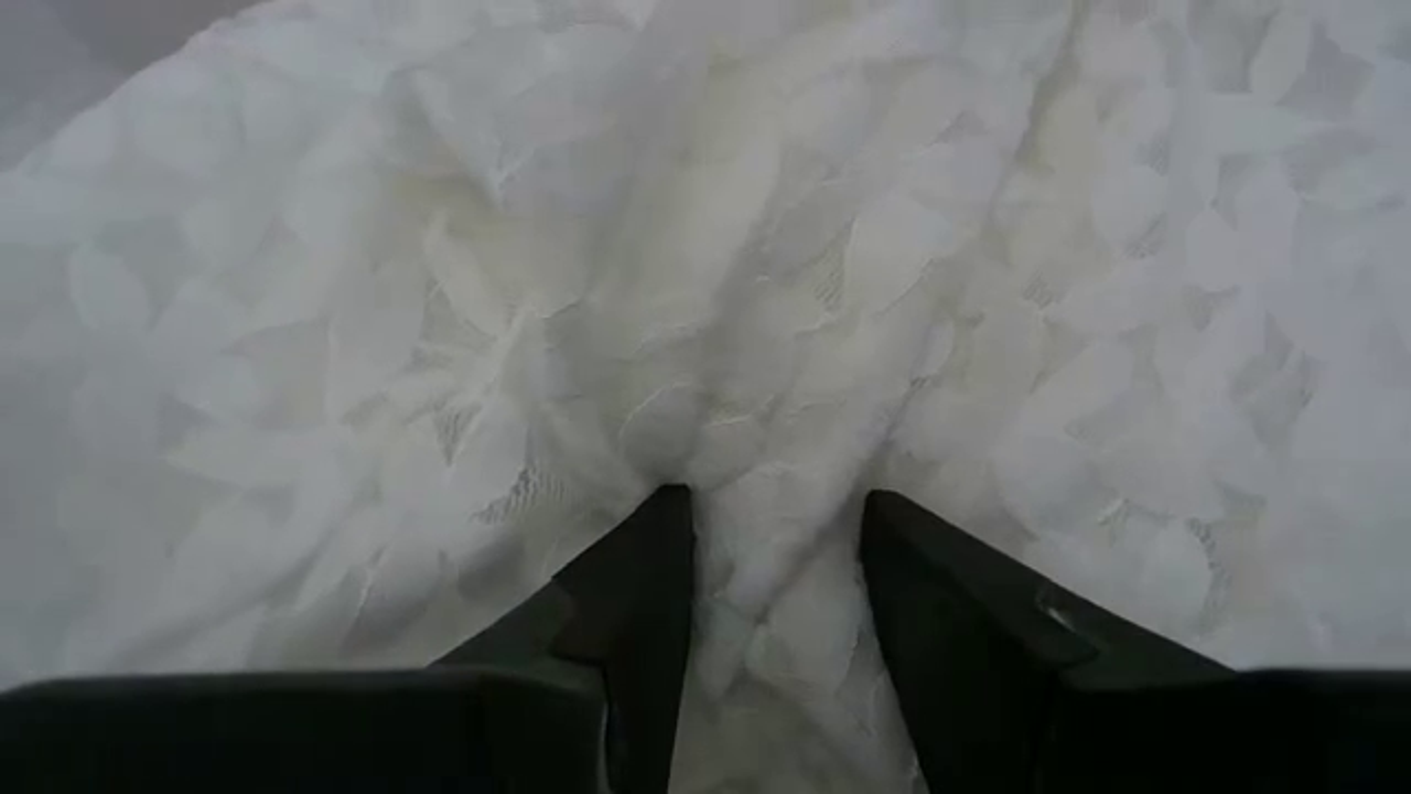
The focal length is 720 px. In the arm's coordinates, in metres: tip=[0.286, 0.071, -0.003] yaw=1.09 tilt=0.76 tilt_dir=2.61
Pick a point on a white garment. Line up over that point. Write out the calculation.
White garment: pixel (468, 265)
Going straight down, the gripper lands at: (777, 529)
Gap right in the picture ≈ -0.049 m
Gap up in the picture ≈ 0.041 m
Picture right, in the arm's axes = (cos(yaw), sin(yaw)) = (cos(1.09), sin(1.09)) = (0.462, 0.887)
Picture up, in the arm's axes = (-sin(yaw), cos(yaw)) = (-0.887, 0.462)
Move = gap right × picture right + gap up × picture up = -0.049 × (0.462, 0.887) + 0.041 × (-0.887, 0.462) = (-0.059, -0.025) m
Goal = tip + move = (0.286, 0.071) + (-0.059, -0.025) = (0.227, 0.046) m
Distance to move = √((-0.059)² + (-0.025)²) = 0.064 m
Lined up already (within 0.02 m)? 0.064 ≥ 0.02, so no
